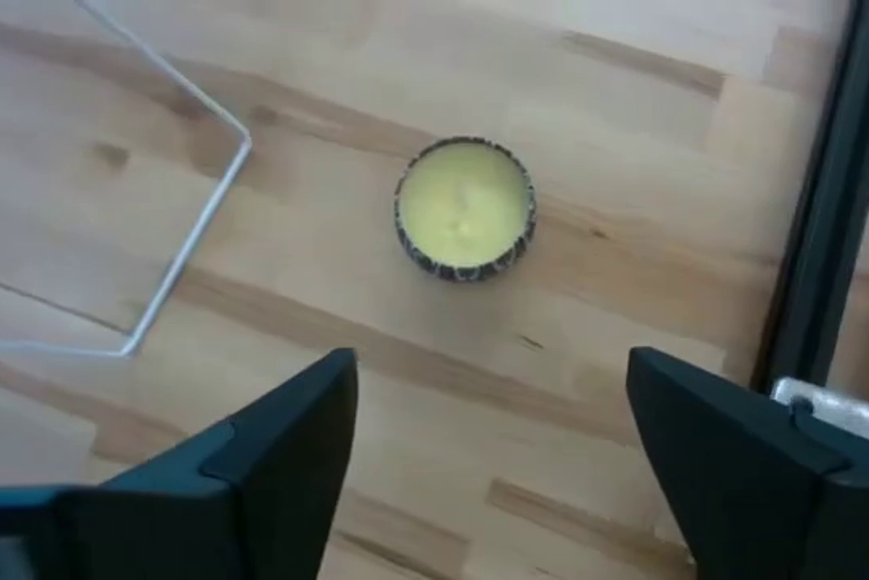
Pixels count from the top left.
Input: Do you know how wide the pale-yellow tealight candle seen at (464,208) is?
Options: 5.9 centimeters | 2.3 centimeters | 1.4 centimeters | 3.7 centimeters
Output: 5.9 centimeters
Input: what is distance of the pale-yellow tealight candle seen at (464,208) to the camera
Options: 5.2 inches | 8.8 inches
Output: 8.8 inches
